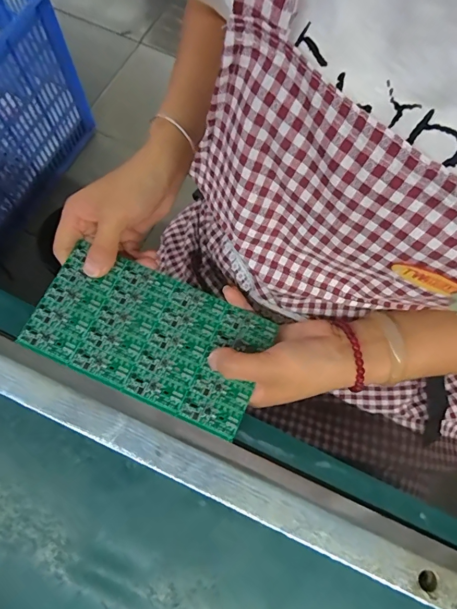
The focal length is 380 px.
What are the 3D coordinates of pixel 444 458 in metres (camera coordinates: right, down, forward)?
(0.245, 0.175, 0.436)

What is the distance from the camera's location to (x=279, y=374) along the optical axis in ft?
0.949

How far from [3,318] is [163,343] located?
5.27 inches

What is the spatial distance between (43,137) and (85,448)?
3.350 feet

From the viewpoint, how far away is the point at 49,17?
0.875m

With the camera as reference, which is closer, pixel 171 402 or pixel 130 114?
pixel 171 402

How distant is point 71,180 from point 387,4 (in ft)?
3.881

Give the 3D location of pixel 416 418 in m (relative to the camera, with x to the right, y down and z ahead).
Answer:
(0.207, 0.126, 0.423)

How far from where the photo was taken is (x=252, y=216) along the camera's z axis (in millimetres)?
258

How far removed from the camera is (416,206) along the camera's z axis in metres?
0.193

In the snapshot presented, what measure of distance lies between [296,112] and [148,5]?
152.6 centimetres

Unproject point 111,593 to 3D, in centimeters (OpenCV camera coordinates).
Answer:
(-8.4, 20.6, 27.3)

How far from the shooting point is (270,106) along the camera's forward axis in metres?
0.207

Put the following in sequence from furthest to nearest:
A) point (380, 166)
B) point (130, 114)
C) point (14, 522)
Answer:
point (130, 114) > point (14, 522) > point (380, 166)

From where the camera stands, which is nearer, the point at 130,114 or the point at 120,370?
the point at 120,370

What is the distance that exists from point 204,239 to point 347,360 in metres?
0.245

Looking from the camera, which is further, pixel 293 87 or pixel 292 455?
pixel 292 455

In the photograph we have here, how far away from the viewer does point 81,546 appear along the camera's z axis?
281 mm

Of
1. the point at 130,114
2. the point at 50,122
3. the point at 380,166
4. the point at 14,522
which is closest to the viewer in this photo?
the point at 380,166

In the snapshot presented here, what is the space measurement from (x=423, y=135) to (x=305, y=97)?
0.199 feet

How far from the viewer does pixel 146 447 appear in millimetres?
288

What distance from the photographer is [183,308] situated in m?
0.327

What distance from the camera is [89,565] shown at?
0.278 metres
